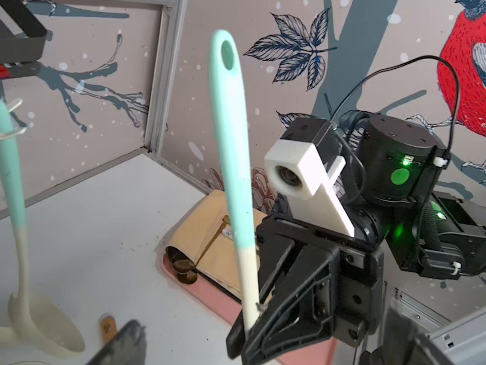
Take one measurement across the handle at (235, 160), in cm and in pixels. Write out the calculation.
Real size ~ 15.5 cm
Edges: (220, 30), (254, 321)
Apparent size = sqrt((254 - 220)**2 + (321 - 30)**2) = 293 px
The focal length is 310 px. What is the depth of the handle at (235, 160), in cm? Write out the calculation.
Depth = focal length * real size / apparent size = 310 * 15.5 / 293 = 16.4 cm
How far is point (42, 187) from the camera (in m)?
0.694
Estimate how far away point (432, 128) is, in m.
0.637
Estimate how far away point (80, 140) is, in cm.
75.1
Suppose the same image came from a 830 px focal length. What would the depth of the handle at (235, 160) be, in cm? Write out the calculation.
Depth = focal length * real size / apparent size = 830 * 15.5 / 293 = 43.9 cm
